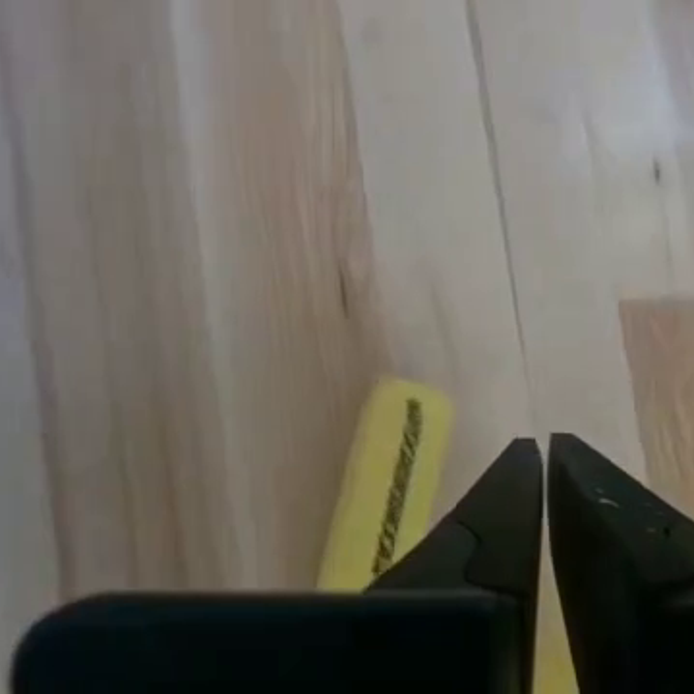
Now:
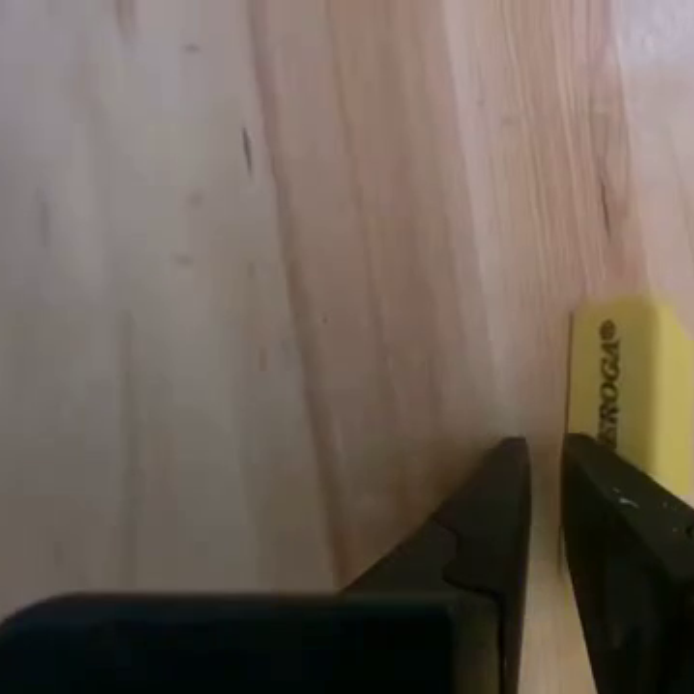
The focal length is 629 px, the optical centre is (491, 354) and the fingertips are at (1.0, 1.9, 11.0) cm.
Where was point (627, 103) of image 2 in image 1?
[370, 207]
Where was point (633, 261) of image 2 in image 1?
[377, 336]
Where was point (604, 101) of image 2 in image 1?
[347, 202]
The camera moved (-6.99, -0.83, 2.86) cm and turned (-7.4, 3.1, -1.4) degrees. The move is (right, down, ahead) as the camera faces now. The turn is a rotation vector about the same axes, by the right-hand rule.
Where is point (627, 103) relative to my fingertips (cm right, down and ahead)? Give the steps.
Same point in image 1: (370, 207)
Lens distortion: small
Corrected for the turn = (370, 207) rotated by (7.4, -3.1, 1.4) degrees = (333, 112)
Parallax in x = 333 - 627 = -294 px
Pixels from centre = 333 - 491 = -158 px
Depth = (focal length * move right - pixels from centre * move ahead) / parallax = (629 * (-6.99) - (-158) * 2.86) / (-294) = (-4396.71 - (-451.88)) / (-294) = -3944.83 / (-294) = 13.4 cm
Right of the camera = (x - centre x) * depth / focal length = (627 - 491) * 13.4 / 629 = 2.9 cm
Down from the camera = (y - centre y) * depth / focal length = (103 - 354) * 13.4 / 629 = -5.3 cm
From the fingertips = (right, down, depth) - fingertips = (2.9, -5.3, 13.4) - (1.0, 1.9, 11.0) = (1.9, -7.2, 2.4) cm
Between the fingers? no
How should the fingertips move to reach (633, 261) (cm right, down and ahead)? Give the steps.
Same point in image 1: (377, 336)
Lens distortion: small
Corrected for the turn = (377, 336) rotated by (7.4, -3.1, 1.4) degrees = (341, 250)
Parallax in x = 341 - 633 = -292 px
Pixels from centre = 341 - 491 = -150 px
Depth = (focal length * move right - pixels from centre * move ahead) / parallax = (629 * (-6.99) - (-150) * 2.86) / (-292) = (-4396.71 - (-429)) / (-292) = -3967.71 / (-292) = 13.6 cm
Right of the camera = (x - centre x) * depth / focal length = (633 - 491) * 13.6 / 629 = 3.1 cm
Down from the camera = (y - centre y) * depth / focal length = (261 - 354) * 13.6 / 629 = -2.0 cm
From the fingertips = (right, down, depth) - fingertips = (3.1, -2.0, 13.6) - (1.0, 1.9, 11.0) = (2.1, -3.9, 2.6) cm
Between the fingers? no
